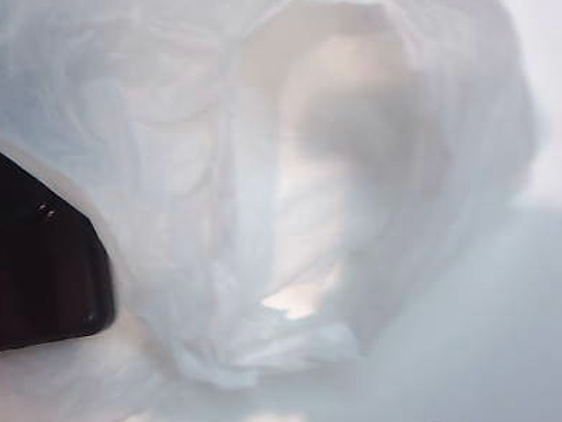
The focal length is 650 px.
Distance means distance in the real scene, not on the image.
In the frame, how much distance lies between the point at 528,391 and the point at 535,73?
11.5cm

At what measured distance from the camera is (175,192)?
25.7 centimetres

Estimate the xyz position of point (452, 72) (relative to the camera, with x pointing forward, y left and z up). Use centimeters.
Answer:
(25.3, -6.5, 5.3)

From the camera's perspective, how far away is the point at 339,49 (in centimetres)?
25.8

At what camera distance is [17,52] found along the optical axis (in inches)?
10.14

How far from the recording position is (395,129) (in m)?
0.25

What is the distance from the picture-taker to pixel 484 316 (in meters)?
0.25

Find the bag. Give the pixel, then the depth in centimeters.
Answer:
(190, 62), 25.9 centimeters

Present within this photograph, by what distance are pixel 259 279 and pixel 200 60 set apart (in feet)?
0.30

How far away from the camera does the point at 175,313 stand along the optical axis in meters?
0.26

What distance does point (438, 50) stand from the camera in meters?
0.25

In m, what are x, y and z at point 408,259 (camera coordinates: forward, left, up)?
(0.251, -0.048, -0.018)

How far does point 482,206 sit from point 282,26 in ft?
0.34

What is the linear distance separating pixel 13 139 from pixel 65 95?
28 millimetres

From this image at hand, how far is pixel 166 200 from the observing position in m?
0.26
